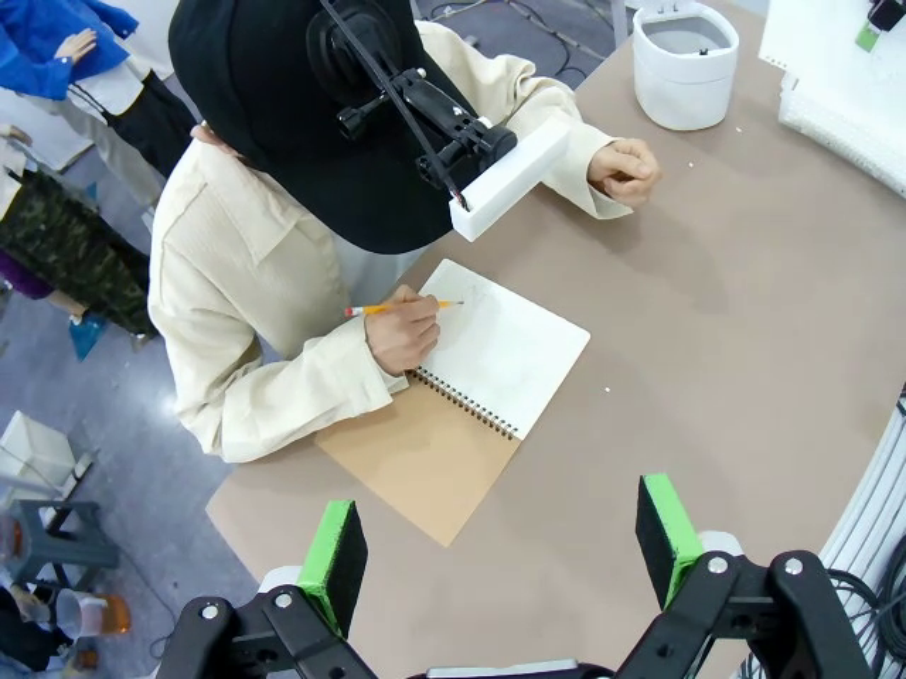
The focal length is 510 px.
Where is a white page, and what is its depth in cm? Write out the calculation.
Pixel: (507, 352)
Endpoints: (457, 389), (518, 295)
Size in pixels = √((518 − 457)² + (389 − 295)²) = 112 px
Real size ≈ 13.0 cm
Depth = focal length × real size / size in pixels = 510 × 13.0 / 112 = 59.2 cm
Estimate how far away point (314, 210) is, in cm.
51.4
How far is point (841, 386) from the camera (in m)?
0.46
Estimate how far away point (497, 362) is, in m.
0.57
